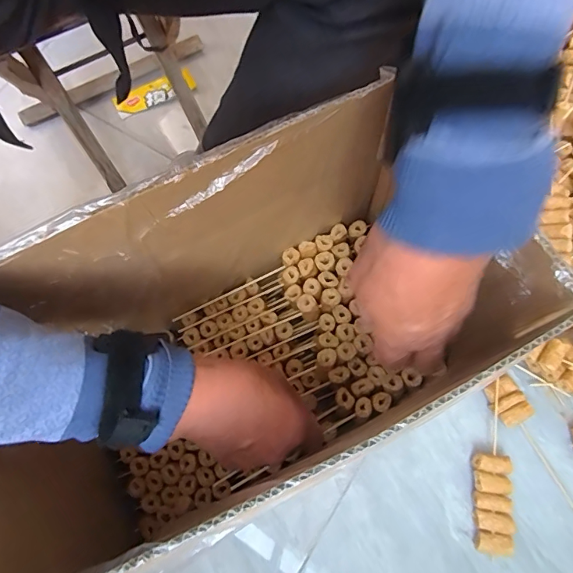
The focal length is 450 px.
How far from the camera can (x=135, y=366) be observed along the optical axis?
0.903ft

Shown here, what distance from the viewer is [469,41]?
0.18 metres

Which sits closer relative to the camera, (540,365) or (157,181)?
(157,181)

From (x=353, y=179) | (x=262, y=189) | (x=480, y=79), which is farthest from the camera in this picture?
(x=353, y=179)

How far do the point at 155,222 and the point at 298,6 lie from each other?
0.619 ft

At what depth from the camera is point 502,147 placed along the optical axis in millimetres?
195

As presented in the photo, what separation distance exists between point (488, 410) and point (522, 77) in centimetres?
44.8

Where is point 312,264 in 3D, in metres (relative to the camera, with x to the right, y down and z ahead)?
(0.027, -0.023, 0.470)

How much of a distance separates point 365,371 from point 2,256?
1.040 feet

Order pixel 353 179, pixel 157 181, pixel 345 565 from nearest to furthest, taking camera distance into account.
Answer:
1. pixel 157 181
2. pixel 353 179
3. pixel 345 565

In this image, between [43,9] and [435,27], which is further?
[43,9]

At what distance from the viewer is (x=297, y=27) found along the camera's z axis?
334 mm

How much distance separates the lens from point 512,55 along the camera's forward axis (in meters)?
0.18

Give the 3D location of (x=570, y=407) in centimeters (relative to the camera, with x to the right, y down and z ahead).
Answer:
(34.1, 14.5, 53.8)

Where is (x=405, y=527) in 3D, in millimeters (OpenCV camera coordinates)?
(133, 271, 504)

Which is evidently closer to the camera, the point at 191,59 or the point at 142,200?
the point at 142,200

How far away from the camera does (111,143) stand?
2.346 ft

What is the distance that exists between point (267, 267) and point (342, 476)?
0.26 meters

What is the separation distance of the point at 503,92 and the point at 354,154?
0.18 meters

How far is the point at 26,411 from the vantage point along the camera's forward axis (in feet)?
0.78

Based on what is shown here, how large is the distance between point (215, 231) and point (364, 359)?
0.634 ft

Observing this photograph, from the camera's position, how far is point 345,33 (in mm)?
320

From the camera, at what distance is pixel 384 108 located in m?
0.34
